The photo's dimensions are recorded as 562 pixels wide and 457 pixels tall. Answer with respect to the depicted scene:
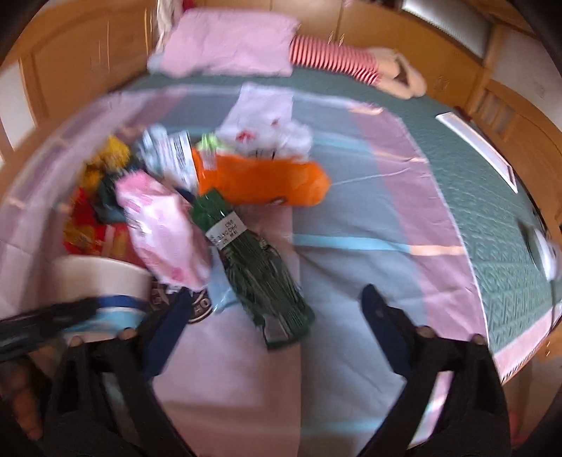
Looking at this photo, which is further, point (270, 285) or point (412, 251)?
point (412, 251)

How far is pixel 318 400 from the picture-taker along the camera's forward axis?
0.142 m

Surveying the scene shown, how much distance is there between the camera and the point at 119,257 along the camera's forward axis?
0.566 ft

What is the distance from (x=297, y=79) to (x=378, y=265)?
0.643 metres

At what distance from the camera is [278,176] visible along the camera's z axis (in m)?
0.215

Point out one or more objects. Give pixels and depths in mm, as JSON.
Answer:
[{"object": "green wrapper", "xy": [260, 260], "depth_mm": 148}, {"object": "bed", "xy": [457, 196], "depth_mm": 336}]

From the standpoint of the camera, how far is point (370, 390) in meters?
0.147

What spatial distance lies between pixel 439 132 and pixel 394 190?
1.744ft

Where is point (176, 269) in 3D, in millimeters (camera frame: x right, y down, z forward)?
(-84, 34, 161)

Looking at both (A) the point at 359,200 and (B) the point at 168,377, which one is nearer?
(B) the point at 168,377

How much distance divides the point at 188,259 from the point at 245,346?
89 millimetres

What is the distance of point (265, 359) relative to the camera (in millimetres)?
161

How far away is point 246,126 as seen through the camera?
1.181 feet

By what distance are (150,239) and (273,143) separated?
0.188 metres

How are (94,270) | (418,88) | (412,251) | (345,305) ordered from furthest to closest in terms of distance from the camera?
(418,88) → (412,251) → (345,305) → (94,270)

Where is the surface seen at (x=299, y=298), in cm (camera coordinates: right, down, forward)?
(1.6, 5.5, 16.3)

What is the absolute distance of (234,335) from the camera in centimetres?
17.0

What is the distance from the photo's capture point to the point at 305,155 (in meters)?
0.274
